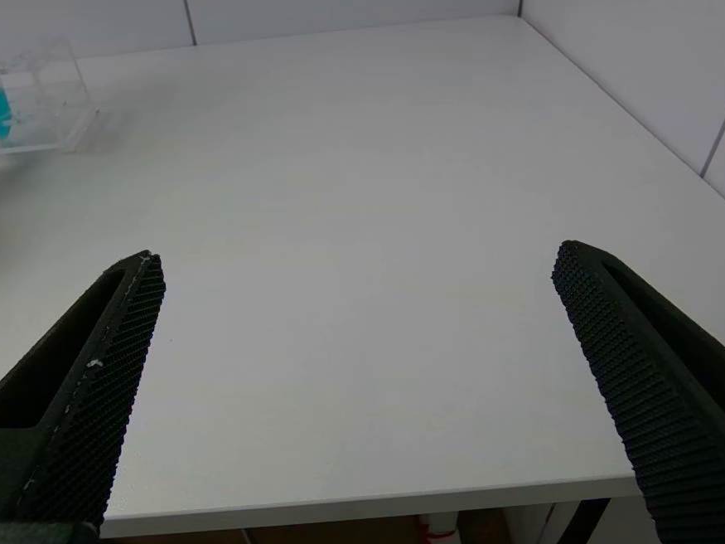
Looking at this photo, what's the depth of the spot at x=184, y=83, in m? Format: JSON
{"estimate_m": 0.636}
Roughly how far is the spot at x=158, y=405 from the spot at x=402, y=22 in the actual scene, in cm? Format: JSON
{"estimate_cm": 66.1}
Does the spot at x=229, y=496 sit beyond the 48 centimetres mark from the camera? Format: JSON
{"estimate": false}
